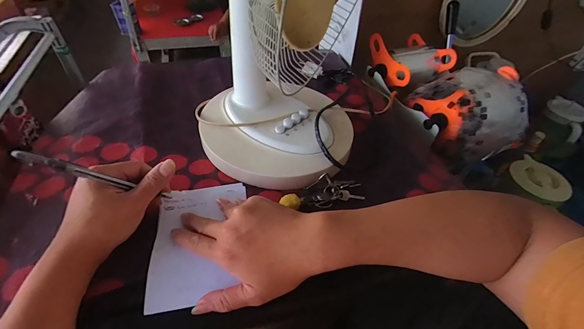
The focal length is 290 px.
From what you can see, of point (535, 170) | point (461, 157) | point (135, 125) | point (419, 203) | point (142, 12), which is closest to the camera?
point (419, 203)

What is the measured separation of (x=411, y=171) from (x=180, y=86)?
1.494 feet

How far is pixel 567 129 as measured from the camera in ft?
3.537

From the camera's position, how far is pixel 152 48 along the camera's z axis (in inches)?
70.92

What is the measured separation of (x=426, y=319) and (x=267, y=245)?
42.63 inches

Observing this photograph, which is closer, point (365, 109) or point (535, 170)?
point (365, 109)

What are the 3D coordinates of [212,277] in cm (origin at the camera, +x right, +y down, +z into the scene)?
(-8.3, 11.8, 30.7)

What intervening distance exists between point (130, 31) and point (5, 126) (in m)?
1.471

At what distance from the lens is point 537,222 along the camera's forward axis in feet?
0.990

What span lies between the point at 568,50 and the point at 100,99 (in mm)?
1446

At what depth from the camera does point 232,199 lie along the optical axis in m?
0.382

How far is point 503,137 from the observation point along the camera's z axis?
0.533 m

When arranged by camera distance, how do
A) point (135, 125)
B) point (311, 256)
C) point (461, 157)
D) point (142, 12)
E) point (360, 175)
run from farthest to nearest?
point (142, 12), point (461, 157), point (135, 125), point (360, 175), point (311, 256)

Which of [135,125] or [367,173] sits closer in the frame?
[367,173]

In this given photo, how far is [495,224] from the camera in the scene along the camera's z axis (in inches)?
11.50

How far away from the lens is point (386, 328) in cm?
116.3

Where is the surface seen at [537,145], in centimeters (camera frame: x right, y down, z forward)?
(89.8, -6.8, 106.4)

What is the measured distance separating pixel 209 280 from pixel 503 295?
318 millimetres

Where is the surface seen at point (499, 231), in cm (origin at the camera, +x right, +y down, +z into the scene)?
(20.7, 6.7, 29.2)

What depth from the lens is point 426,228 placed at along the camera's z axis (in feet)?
0.960

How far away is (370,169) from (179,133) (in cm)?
31.0

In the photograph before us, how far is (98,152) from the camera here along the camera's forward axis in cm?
43.7
